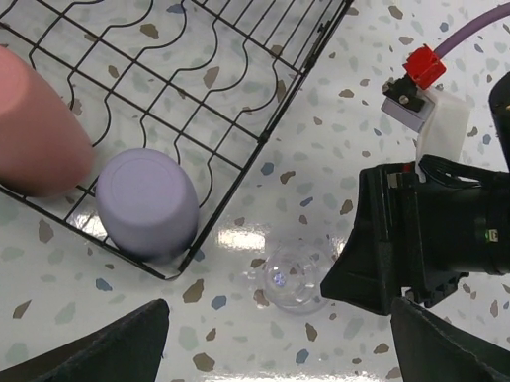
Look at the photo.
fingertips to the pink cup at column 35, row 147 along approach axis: 134 mm
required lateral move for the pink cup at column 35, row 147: left
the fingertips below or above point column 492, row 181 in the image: below
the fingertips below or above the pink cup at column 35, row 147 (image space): below
